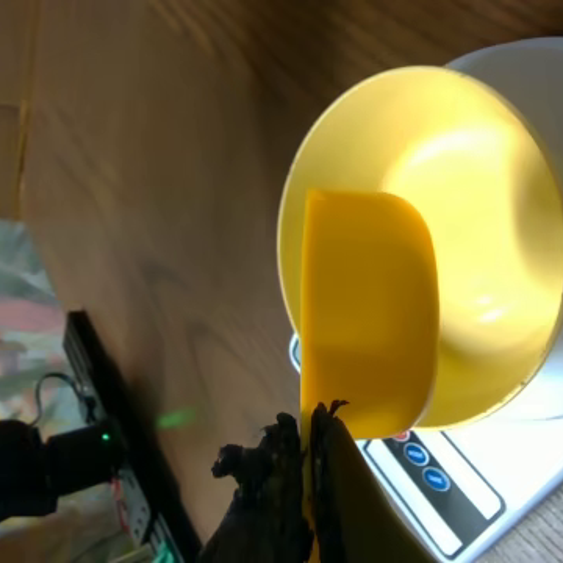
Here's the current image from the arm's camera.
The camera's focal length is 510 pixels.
> To set a sponge in the same half of the image as the part of the bowl at (423, 139), should the robot put it in the right or left half?
right
> Suppose two grippers wait at opposite side edges of the image. Which one, right or left, has the shorter reach to the bowl at (423, 139)?
right
